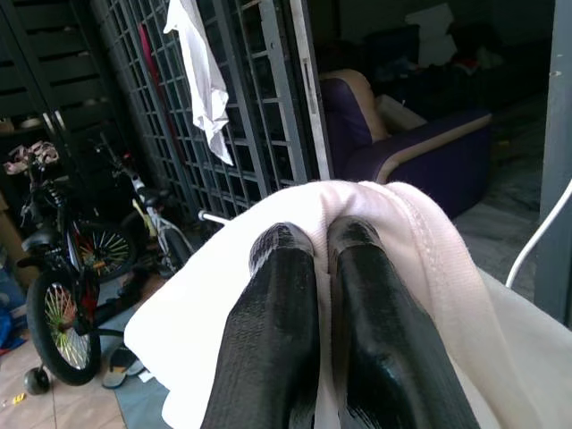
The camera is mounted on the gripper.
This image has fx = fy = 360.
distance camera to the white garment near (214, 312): 10.5 centimetres
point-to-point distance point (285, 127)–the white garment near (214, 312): 103.9 centimetres
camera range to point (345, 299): 6.8 centimetres
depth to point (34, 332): 111.2 centimetres
